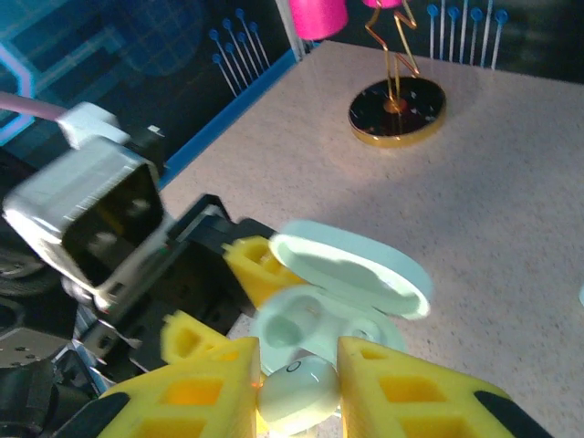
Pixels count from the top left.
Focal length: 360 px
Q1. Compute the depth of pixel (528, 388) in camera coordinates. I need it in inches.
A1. 13 in.

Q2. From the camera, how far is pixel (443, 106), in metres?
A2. 0.54 m.

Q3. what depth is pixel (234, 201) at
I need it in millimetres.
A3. 598 mm.

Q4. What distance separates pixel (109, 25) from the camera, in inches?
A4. 22 in.

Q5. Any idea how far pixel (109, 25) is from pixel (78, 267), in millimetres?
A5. 598 mm.

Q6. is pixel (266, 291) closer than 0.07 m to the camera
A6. No.

